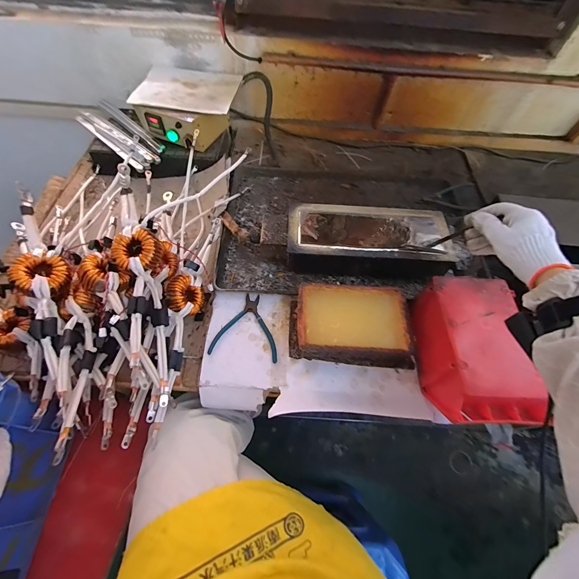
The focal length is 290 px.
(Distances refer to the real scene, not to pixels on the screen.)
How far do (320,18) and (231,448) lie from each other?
1006mm

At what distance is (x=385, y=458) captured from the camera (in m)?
1.174

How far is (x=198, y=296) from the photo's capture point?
0.584 m

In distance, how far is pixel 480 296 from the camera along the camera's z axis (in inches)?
19.67

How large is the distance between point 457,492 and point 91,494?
1.287m

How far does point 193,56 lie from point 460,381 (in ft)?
3.275

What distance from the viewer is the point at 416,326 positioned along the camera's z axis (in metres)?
0.548

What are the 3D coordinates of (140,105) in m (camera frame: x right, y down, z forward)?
(-0.376, -0.464, 0.732)

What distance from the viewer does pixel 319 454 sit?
1.201 meters

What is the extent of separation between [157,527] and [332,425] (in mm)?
925

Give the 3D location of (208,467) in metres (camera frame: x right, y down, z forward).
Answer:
(-0.131, 0.289, 0.470)

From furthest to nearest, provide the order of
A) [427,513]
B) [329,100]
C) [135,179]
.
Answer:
[427,513] → [329,100] → [135,179]

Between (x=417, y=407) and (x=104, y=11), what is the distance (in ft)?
4.047

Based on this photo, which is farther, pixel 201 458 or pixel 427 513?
pixel 427 513

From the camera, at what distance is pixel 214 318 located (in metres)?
0.582

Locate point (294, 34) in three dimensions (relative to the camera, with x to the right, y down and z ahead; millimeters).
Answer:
(13, -676, 769)

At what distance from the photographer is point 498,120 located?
909 millimetres

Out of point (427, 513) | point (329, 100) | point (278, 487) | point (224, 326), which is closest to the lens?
point (278, 487)

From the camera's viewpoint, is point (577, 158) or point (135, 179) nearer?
point (135, 179)

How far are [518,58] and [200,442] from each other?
1183 millimetres

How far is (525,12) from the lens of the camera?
0.690 meters

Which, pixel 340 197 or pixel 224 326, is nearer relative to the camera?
pixel 224 326

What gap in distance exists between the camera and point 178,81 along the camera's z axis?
0.802m
